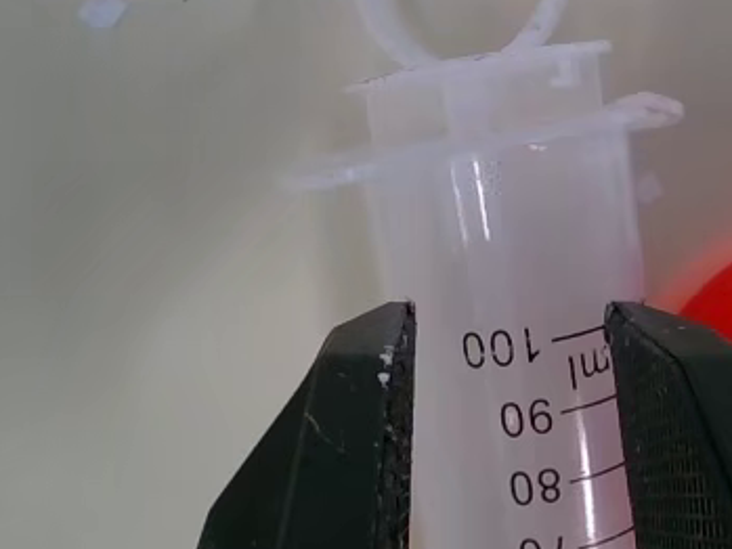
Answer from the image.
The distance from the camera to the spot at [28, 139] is 112 mm.
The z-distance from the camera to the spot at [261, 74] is 119 mm.
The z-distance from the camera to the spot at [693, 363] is 75 mm.
